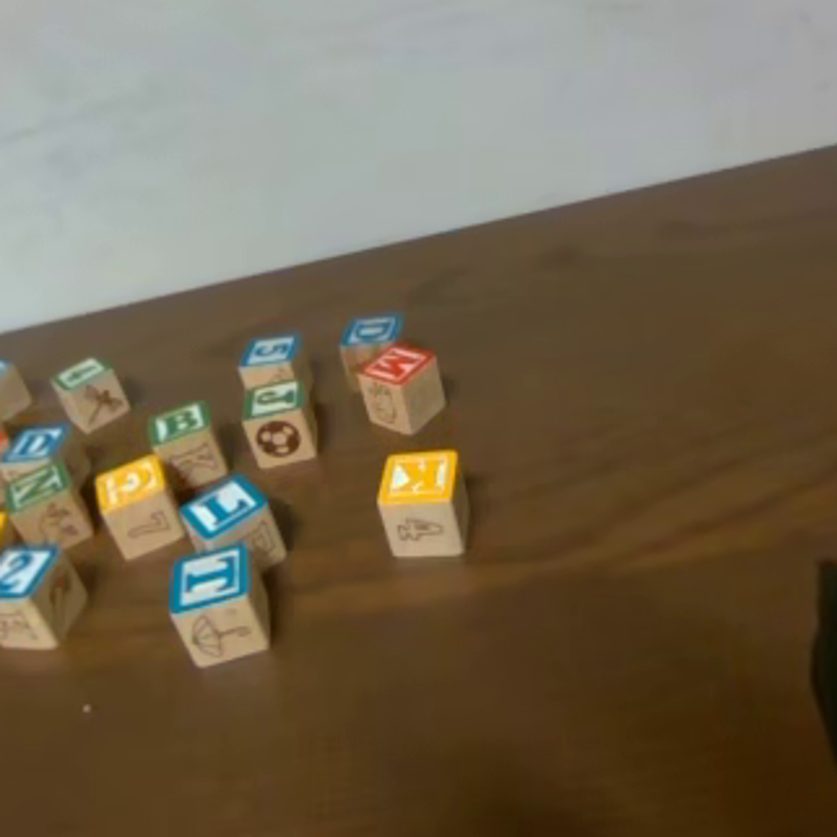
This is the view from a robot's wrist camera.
- grip width for the blue block located at (211, 593): 33 mm
- viewer distance to the blue block located at (211, 593): 308 mm
- the yellow block located at (419, 489) width, estimated: 35 mm
- point-to-point distance the blue block located at (211, 593)–the yellow block located at (419, 489): 88 mm
